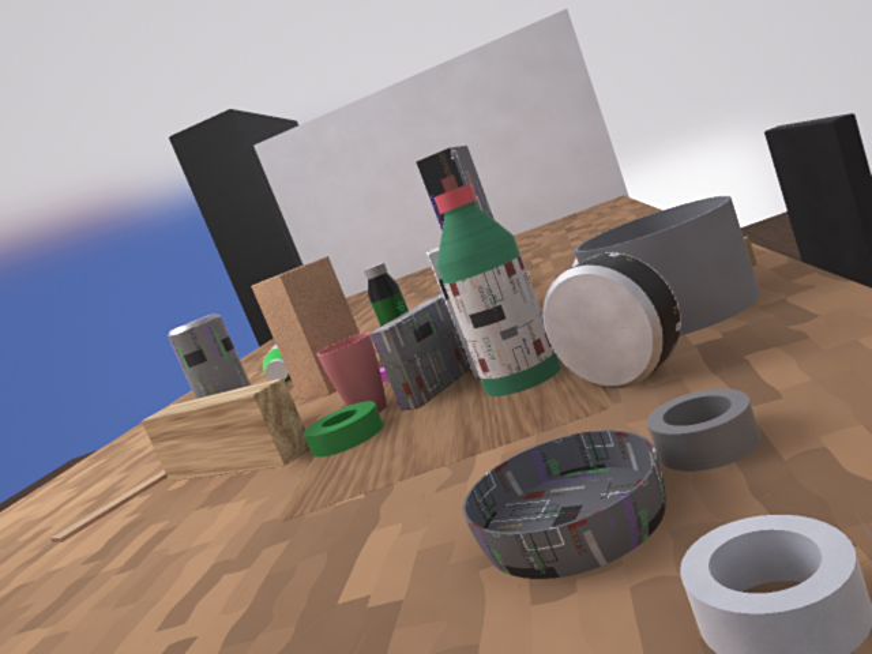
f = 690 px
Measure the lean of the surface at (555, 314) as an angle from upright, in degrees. 0
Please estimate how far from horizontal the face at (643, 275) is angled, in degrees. 54
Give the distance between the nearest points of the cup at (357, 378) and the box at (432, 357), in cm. 2.2
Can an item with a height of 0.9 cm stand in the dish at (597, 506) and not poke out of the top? yes
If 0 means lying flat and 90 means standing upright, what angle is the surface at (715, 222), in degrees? 90
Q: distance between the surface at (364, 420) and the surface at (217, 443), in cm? 14.8
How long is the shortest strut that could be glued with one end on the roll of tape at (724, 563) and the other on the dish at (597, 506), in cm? 4.0
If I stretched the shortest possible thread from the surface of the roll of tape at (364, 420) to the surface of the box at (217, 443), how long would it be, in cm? 0.8
